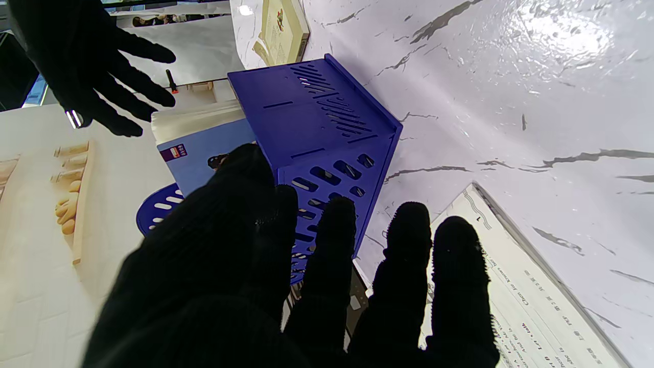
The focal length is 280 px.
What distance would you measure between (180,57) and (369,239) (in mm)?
2426

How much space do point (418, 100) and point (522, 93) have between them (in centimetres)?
8.4

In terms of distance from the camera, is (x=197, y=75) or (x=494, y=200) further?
(x=197, y=75)

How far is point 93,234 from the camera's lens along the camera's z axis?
672 mm

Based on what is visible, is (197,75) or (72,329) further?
(197,75)

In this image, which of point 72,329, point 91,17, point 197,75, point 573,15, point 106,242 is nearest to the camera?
point 573,15

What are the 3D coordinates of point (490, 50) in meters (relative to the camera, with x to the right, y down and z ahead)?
(0.104, -0.084, 0.164)

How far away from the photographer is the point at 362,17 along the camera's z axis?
0.265 metres

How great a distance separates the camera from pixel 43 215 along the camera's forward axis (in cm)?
70.8

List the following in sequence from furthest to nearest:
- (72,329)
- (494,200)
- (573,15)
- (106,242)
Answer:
(106,242)
(72,329)
(494,200)
(573,15)

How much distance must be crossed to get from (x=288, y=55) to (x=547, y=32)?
14.92 inches

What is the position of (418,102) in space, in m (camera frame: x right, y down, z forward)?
(0.085, -0.075, 0.230)

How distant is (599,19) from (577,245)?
111 millimetres

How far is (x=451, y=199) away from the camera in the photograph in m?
0.226

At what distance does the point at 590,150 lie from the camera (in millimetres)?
134

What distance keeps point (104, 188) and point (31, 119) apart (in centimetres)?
53.2

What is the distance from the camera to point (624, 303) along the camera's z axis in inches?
5.42

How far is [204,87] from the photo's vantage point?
1.120 m

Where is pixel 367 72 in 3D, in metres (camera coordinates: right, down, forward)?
(0.052, -0.122, 0.284)

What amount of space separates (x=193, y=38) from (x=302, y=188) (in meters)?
2.728

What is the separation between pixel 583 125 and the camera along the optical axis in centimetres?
13.4

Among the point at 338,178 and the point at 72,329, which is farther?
the point at 72,329

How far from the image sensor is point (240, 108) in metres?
0.294
